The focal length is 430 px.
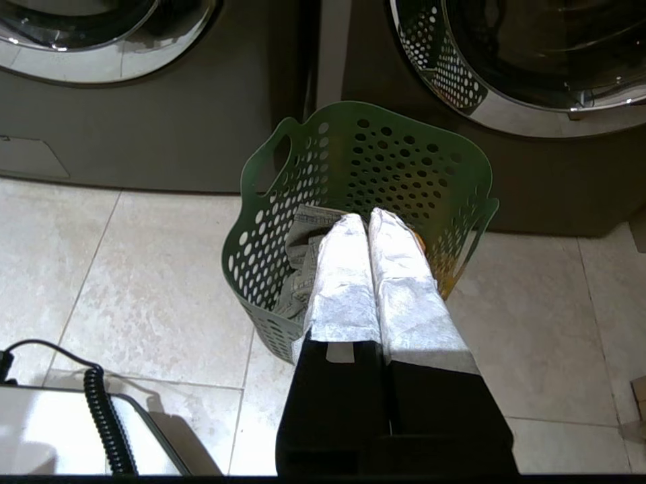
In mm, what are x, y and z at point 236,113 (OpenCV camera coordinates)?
(-151, -223, 756)

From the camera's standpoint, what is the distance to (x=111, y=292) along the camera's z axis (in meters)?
0.835

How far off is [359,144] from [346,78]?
0.120 metres

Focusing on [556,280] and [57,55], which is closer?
[57,55]

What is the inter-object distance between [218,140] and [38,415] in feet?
1.704

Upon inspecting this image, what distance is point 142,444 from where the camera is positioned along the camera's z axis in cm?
47.7

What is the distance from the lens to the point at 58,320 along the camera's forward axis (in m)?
0.802

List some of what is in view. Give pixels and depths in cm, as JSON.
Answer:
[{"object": "basket", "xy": [369, 148], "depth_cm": 74.9}]

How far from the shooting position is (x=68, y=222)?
2.976 ft

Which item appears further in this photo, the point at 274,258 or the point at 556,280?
the point at 556,280

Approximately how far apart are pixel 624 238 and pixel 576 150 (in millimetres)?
384

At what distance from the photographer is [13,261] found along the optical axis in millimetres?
856

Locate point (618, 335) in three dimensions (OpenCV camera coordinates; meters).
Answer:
(0.592, 0.187, 0.851)

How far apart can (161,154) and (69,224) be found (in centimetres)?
25.9

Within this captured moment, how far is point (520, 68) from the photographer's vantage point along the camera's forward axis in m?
0.616

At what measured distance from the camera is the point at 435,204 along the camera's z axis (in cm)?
78.2

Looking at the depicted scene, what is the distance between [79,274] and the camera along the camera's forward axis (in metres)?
0.851

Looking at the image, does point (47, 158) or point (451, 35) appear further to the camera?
point (47, 158)
